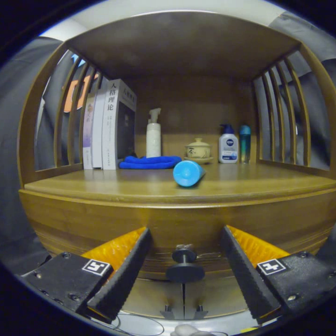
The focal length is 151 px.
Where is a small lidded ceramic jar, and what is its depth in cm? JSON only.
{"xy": [198, 150], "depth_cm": 41.3}
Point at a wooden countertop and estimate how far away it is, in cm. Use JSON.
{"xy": [146, 189], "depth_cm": 16.6}
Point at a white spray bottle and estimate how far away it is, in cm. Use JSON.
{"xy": [153, 134], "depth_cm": 43.1}
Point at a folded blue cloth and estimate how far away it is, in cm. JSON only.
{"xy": [150, 162], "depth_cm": 34.4}
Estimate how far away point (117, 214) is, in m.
0.133
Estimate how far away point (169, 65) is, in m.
0.362
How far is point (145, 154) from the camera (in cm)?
48.5
